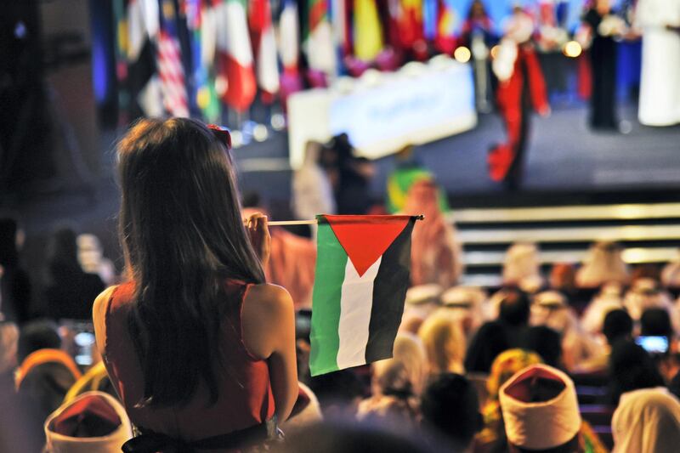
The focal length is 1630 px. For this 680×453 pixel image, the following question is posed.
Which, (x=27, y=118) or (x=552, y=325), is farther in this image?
(x=27, y=118)

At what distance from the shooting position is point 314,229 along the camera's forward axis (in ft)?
39.4

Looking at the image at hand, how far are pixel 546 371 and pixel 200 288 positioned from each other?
1815 mm

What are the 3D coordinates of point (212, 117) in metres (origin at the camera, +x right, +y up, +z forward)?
(-1.53, 1.31, 19.57)

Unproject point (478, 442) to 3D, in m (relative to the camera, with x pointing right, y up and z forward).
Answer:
(0.42, -0.65, 4.87)

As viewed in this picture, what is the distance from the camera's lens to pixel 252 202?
35.2 ft

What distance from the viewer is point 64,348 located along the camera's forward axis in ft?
22.0

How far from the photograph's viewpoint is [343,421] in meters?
1.78

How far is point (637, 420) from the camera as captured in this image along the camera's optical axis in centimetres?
459

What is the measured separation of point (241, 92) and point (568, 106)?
6042 mm

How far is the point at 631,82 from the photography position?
74.0 ft

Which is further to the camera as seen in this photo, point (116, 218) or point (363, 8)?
point (363, 8)

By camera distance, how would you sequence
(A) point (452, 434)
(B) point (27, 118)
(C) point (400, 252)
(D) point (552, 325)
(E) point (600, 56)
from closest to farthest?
1. (C) point (400, 252)
2. (A) point (452, 434)
3. (D) point (552, 325)
4. (B) point (27, 118)
5. (E) point (600, 56)

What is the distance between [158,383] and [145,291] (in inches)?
6.7

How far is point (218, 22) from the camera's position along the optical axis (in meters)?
18.4

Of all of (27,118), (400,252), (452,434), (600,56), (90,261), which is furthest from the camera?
(600,56)

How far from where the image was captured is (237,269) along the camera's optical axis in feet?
9.68

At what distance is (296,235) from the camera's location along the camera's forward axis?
11665 mm

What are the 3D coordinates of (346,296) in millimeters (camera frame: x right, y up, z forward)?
(13, -146, 3399)

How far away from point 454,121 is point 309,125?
2.71 meters

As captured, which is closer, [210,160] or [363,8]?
[210,160]

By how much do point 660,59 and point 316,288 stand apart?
51.4 feet

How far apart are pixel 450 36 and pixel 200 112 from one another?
4.19 metres
